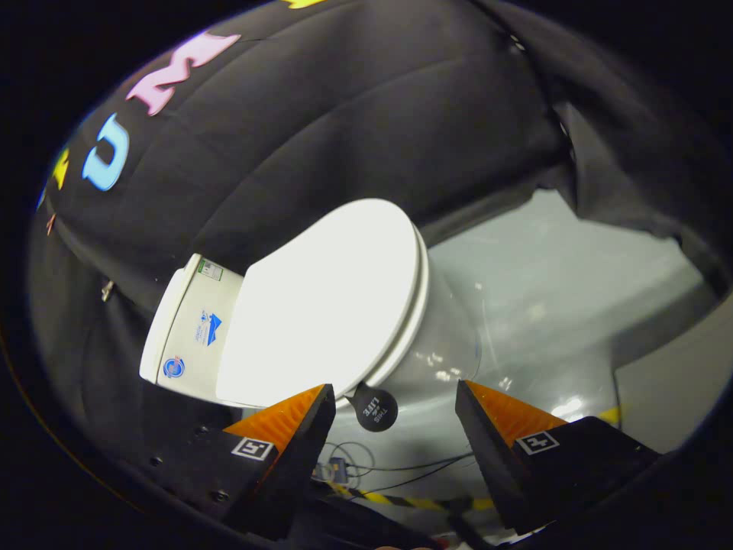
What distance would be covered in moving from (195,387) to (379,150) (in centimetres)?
73.1

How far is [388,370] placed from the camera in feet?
0.680

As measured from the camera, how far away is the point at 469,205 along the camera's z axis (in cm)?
69.9

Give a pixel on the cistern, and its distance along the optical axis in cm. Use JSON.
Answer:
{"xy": [194, 335], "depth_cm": 41.7}

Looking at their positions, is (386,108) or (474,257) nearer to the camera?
(386,108)

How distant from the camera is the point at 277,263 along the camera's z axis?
0.453 meters

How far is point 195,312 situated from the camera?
1.472 ft

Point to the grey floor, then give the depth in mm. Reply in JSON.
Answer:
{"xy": [557, 283], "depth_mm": 446}

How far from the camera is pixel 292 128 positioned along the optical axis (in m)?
0.487

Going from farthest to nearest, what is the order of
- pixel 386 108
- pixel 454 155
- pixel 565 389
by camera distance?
1. pixel 454 155
2. pixel 386 108
3. pixel 565 389

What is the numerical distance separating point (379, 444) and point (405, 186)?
0.771 meters

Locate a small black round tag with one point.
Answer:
[375,409]

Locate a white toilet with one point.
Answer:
(434, 344)

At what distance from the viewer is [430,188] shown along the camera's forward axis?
654 millimetres

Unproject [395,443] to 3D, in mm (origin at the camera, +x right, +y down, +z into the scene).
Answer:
(54, 439, 444)

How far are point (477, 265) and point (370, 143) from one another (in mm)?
451

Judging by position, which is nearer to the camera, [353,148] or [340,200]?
[353,148]

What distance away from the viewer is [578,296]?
1.298 ft

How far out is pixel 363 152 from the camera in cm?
55.8

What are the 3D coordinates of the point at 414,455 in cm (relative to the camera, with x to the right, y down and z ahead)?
(9.1, 45.1, 40.0)

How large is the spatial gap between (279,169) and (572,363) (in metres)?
0.856
